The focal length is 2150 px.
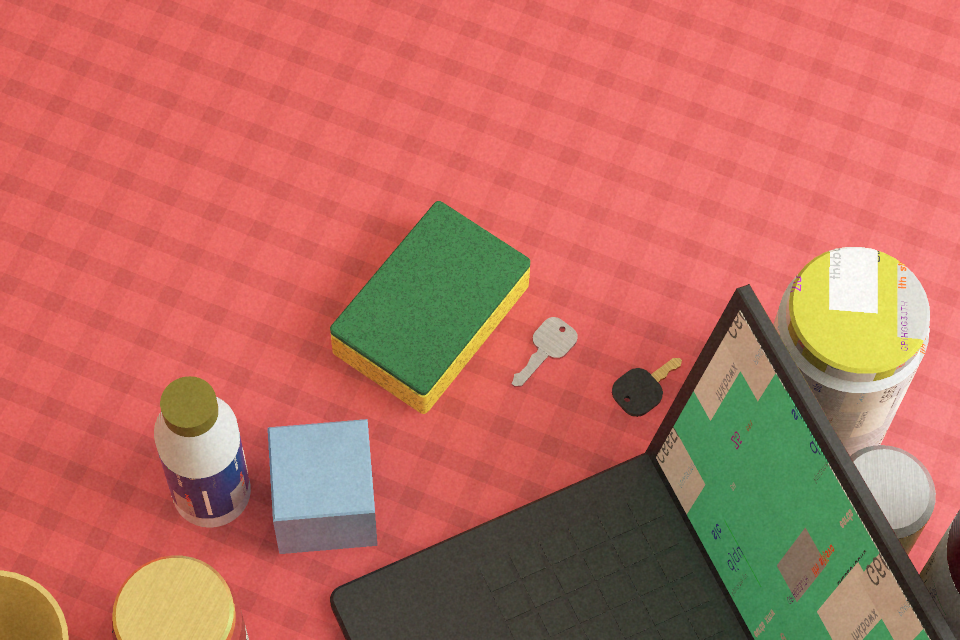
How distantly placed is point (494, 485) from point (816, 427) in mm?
256

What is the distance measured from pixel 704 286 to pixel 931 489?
247 mm

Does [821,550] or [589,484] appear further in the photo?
[589,484]

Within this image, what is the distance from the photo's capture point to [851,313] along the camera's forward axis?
1151 millimetres

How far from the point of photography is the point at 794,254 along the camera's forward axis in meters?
1.337

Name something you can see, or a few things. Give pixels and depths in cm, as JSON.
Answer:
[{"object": "bottle", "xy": [201, 453], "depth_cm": 116.3}, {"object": "jar", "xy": [856, 337], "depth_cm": 114.5}]

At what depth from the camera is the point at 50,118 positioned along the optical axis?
1.370m

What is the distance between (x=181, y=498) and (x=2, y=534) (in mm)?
114

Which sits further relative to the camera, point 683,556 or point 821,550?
point 683,556

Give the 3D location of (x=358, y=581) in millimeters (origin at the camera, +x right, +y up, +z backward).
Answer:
(-69, -149, -1227)

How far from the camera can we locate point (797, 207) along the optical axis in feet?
4.435

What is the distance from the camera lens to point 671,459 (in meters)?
1.236

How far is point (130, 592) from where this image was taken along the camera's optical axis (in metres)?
1.133

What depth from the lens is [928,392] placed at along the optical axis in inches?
51.11

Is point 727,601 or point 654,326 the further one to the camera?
point 654,326

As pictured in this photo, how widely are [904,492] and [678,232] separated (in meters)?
0.279

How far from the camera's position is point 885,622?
106.7 cm

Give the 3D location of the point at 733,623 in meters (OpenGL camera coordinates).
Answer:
(0.144, -0.172, -1.220)
